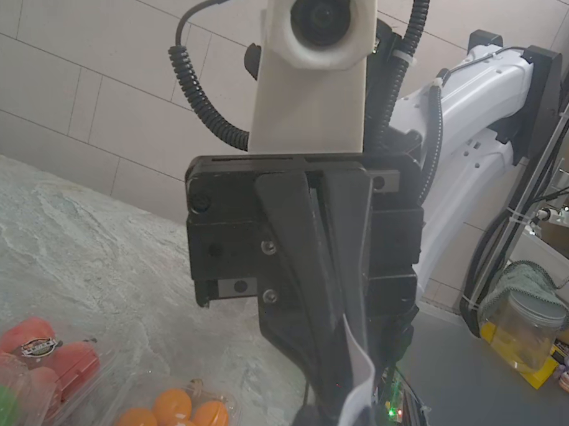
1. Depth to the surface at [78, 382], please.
Around 0.376 meters.
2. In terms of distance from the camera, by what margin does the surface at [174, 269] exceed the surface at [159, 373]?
By about 0.169 meters.
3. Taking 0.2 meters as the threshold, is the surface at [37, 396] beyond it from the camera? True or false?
true
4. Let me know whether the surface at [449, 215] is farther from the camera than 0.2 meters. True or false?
true
